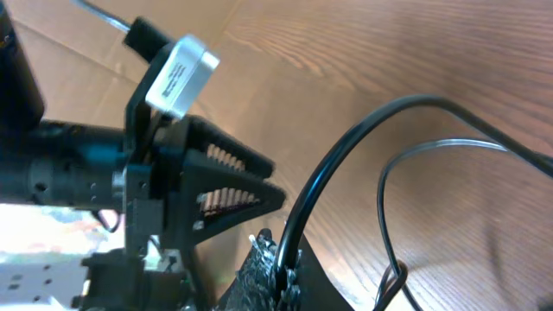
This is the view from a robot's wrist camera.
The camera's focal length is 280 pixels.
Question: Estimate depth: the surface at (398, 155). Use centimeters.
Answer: 29.9 cm

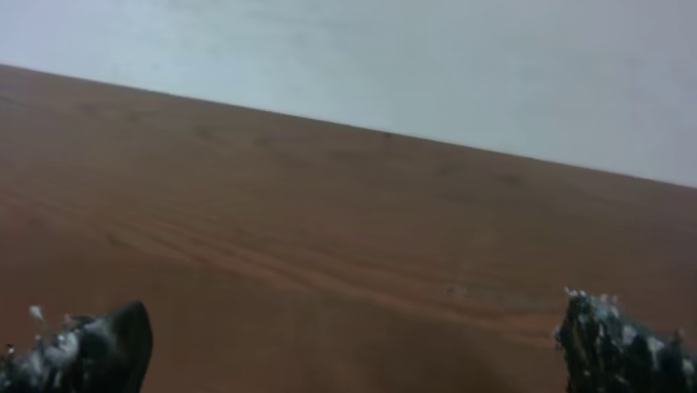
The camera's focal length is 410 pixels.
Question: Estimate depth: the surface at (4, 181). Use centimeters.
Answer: 42.1 cm

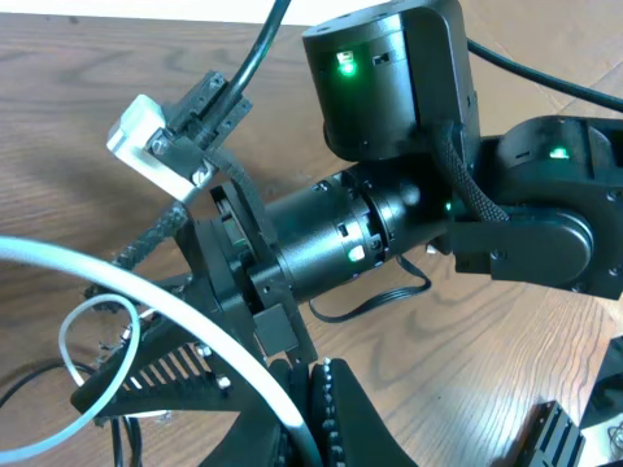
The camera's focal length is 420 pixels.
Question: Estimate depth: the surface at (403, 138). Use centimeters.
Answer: 18.9 cm

